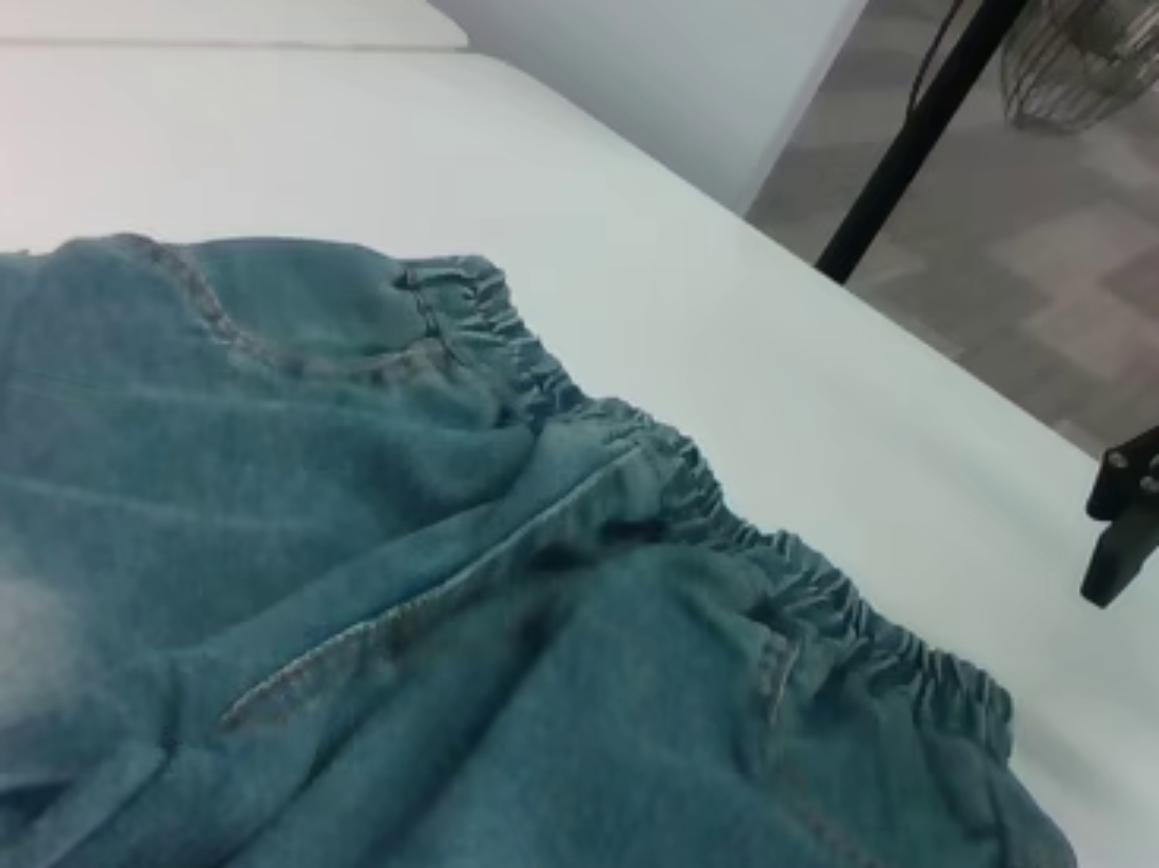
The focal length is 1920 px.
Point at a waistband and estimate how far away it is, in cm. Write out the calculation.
Pixel: (465, 298)
Edges: (413, 262), (1006, 754)
Apparent size = √((1006 - 413)² + (754 - 262)²) = 771 px
Actual size ≈ 21.5 cm
Distance from the camera = focal length · actual size / apparent size = 1920 · 21.5 / 771 = 53.5 cm
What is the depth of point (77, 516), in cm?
41.0
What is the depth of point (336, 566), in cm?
44.6
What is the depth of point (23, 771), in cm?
31.0
